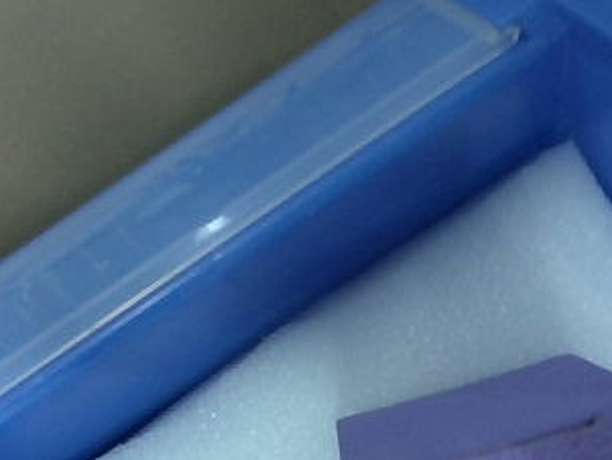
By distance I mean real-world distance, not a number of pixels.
[request] what is distance between pixel [55, 39] and pixel [497, 349]
[reply] ~145 mm.
[request] what is distance between pixel [509, 434] and pixel [3, 251]
[reply] ~153 mm.
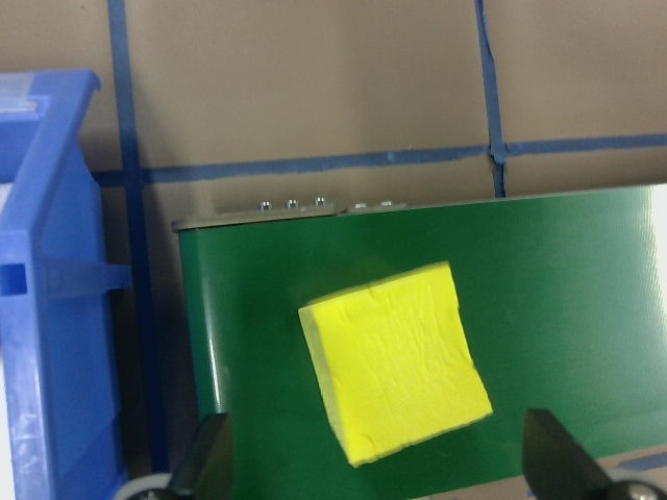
[request] what is distance between pixel [235, 132] and pixel [368, 254]
[reply] ~126 mm.
[request] what is distance between pixel [23, 58] and pixel [120, 355]
[reply] ~187 mm.
